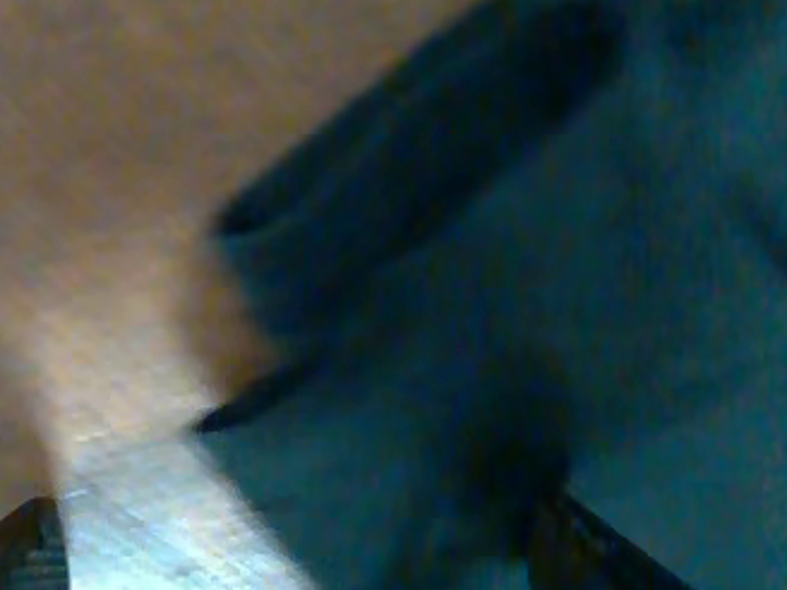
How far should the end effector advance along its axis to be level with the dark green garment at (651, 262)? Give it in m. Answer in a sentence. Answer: The approach depth from the fingertips to the dark green garment at (651, 262) is about 0.023 meters.
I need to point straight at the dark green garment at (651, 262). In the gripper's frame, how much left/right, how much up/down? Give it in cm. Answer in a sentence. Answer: The sideways and vertical offset from the gripper's axis to the dark green garment at (651, 262) is 4.7 centimeters to the right and 2.6 centimeters up.
